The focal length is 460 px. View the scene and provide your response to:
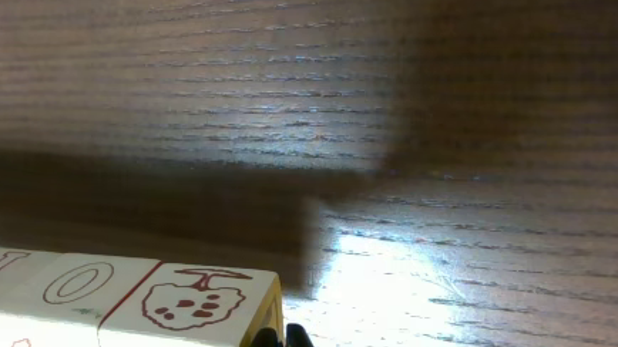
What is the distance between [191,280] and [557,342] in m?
0.089

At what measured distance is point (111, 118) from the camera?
126 mm

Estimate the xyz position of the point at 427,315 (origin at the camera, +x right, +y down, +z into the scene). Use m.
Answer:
(0.030, 0.036, 0.120)

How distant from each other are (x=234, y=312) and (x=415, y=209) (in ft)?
0.160

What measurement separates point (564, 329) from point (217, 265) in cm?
8.9

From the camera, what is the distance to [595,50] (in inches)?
3.76

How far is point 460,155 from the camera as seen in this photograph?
0.350 feet

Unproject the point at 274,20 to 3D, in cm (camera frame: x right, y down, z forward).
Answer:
(-0.8, -3.5, 10.8)

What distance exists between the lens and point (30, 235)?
0.144 meters

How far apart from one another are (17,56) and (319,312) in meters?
0.112

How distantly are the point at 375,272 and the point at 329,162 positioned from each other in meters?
0.031

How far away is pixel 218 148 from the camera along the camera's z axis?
12.0cm

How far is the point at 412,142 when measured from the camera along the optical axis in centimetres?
10.8

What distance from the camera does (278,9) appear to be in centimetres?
10.7

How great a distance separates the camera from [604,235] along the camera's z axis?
0.343ft

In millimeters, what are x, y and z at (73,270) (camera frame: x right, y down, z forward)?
(-59, 24, 109)

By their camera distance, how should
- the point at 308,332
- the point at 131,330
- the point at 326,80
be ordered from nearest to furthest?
the point at 131,330, the point at 326,80, the point at 308,332

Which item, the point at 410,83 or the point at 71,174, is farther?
the point at 71,174

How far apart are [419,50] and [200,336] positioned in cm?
7.5

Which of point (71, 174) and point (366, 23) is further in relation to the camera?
point (71, 174)

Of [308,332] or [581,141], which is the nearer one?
[581,141]

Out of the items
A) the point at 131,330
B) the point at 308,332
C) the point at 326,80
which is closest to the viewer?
the point at 131,330

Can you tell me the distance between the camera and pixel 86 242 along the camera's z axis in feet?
0.453
